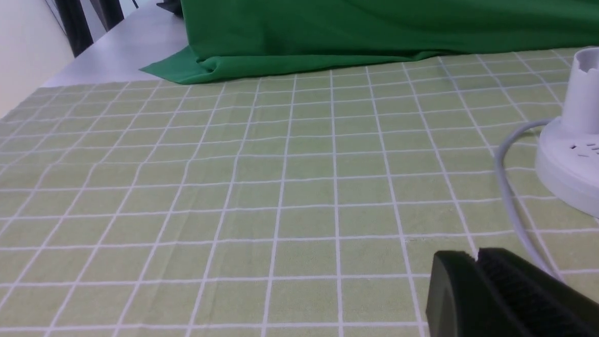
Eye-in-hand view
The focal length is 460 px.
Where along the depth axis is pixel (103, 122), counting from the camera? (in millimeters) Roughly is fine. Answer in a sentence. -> Measured from the camera, pixel (103, 122) is 561 mm away.
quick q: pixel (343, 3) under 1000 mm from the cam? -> yes
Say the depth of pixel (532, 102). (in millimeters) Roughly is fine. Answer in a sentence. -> Seen from the camera, pixel (532, 102) lies at a depth of 493 mm.
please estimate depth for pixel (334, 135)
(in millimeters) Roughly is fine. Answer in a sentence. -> Pixel (334, 135) is at a depth of 478 mm.
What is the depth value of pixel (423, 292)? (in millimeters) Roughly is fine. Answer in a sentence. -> The range from the camera to pixel (423, 292) is 300 mm.
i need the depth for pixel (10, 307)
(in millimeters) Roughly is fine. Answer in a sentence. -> Judging by eye, pixel (10, 307) is 325 mm from the camera.
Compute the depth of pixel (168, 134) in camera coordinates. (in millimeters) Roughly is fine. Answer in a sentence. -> The depth of pixel (168, 134) is 519 mm.
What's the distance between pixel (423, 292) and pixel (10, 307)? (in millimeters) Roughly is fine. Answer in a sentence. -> The distance of pixel (423, 292) from pixel (10, 307) is about 285 mm.
